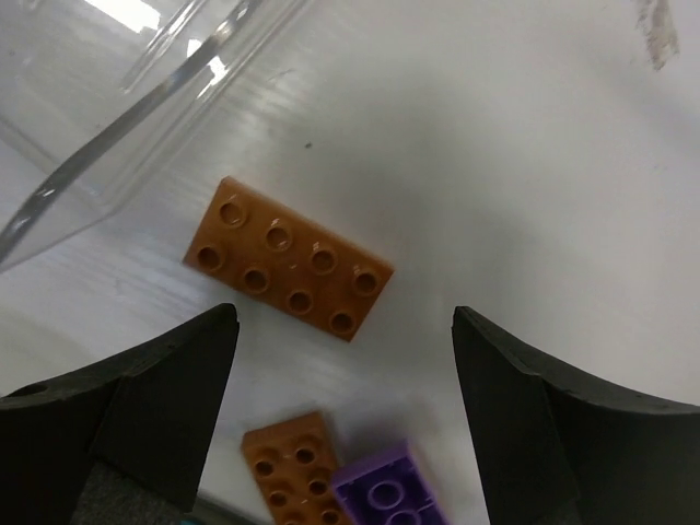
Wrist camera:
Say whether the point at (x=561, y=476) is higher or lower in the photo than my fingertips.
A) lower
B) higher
A) lower
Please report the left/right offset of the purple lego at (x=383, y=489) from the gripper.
right by 1.5 cm
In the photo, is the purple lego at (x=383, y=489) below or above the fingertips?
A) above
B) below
B) below
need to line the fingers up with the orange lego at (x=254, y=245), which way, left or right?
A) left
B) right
A) left
